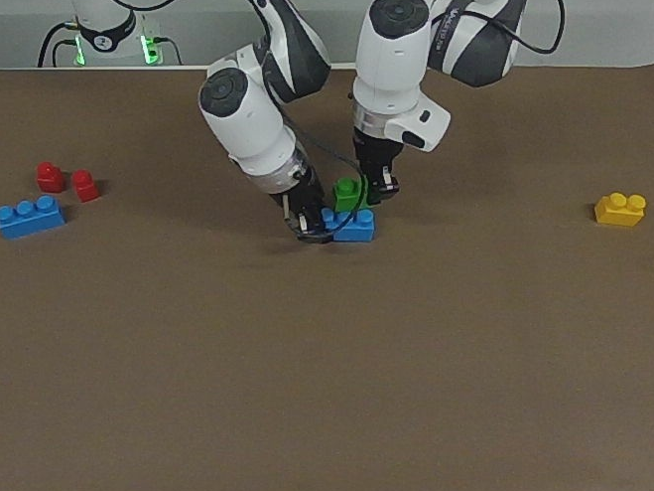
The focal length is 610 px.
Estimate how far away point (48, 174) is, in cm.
103.6
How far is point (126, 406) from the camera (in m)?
0.849
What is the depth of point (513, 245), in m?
1.012
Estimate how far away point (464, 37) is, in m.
0.744
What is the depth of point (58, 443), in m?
0.820
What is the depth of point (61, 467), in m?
0.803
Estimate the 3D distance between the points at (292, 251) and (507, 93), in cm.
55.5
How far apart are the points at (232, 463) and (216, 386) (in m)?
0.106
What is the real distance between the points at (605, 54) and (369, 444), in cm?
181.0
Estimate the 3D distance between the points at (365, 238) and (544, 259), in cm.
29.1
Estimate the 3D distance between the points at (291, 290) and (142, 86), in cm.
53.0
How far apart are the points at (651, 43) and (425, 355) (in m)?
1.734
